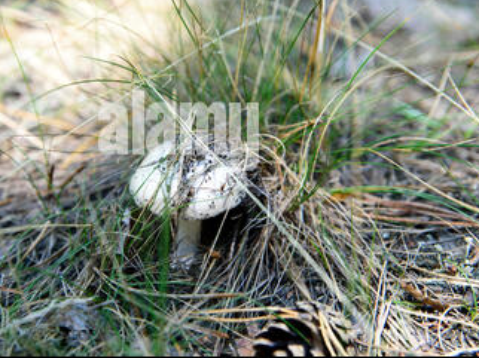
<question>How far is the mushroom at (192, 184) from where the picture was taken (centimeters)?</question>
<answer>29.2 cm</answer>
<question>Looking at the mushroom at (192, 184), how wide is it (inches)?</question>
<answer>2.3 in</answer>
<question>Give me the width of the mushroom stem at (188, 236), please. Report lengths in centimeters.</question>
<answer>1.3 cm</answer>
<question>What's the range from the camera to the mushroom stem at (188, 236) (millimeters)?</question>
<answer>316 mm</answer>
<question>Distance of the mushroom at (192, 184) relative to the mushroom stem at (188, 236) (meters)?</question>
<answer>0.039 m</answer>
